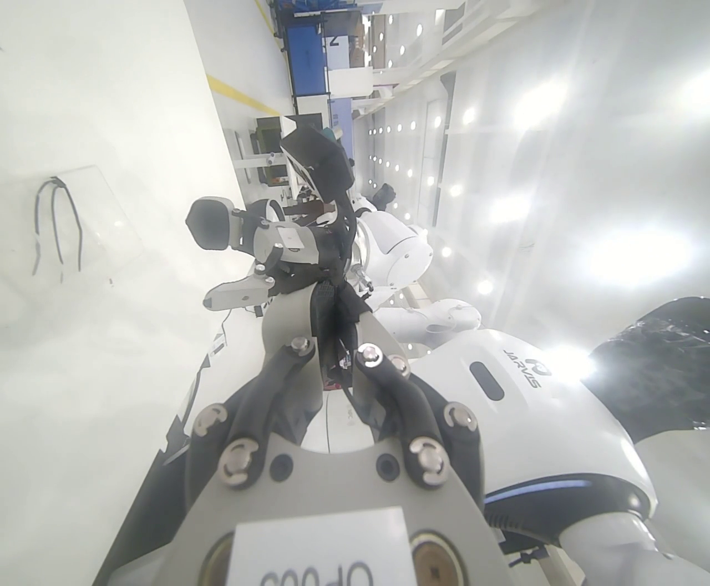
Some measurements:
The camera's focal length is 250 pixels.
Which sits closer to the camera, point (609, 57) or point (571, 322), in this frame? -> Point (609, 57)
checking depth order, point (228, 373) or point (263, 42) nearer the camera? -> Point (228, 373)
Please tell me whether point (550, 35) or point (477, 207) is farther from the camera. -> Point (477, 207)
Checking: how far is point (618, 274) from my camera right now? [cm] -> Approx. 310 cm
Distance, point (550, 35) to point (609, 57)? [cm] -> Approx. 94 cm
